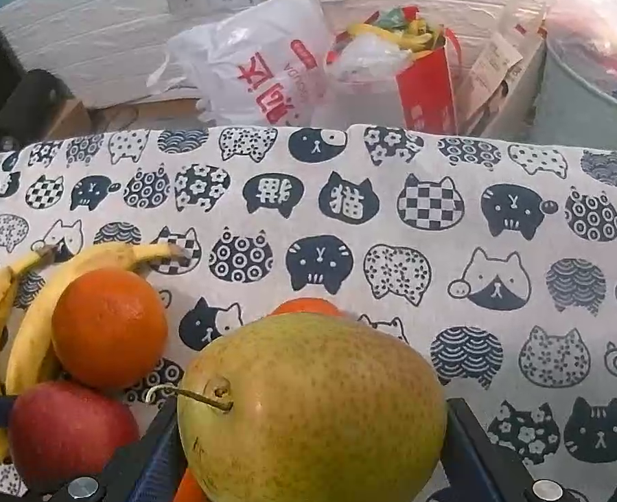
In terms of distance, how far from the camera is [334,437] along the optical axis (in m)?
0.075

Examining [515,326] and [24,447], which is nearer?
[24,447]

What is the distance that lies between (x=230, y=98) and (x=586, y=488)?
27.27 inches

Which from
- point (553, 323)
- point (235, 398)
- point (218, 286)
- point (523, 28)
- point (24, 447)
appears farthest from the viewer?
point (523, 28)

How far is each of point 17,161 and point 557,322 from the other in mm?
457

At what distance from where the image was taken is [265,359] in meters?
0.082

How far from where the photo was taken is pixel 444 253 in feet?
0.785

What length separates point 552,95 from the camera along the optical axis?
0.545 m

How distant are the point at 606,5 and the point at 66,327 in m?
0.711

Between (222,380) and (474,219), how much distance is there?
7.81 inches

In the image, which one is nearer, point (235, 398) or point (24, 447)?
point (235, 398)

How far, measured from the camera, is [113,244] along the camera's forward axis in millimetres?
254

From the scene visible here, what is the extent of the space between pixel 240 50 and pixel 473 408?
63.1cm

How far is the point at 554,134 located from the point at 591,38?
181 mm

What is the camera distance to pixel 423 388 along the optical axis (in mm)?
88

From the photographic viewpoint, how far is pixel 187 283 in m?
0.260

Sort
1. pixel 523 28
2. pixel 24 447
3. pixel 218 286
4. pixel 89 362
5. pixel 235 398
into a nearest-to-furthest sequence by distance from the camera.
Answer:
1. pixel 235 398
2. pixel 24 447
3. pixel 89 362
4. pixel 218 286
5. pixel 523 28

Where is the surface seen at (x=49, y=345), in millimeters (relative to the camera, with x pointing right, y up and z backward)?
(-159, -53, -220)

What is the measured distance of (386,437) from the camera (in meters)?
0.078

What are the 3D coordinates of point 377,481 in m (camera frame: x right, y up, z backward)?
(0.014, -0.047, -0.077)

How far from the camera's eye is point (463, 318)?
0.734ft

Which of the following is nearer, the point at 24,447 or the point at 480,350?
the point at 24,447

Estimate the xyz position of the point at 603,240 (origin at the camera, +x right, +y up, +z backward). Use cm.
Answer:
(18.2, 1.2, -21.6)
